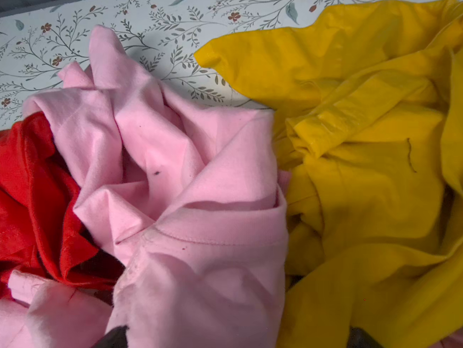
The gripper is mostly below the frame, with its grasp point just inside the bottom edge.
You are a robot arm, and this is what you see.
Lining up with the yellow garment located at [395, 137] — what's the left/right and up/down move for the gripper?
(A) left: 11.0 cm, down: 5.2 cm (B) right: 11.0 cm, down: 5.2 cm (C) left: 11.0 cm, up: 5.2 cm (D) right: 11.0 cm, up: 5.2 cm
(D)
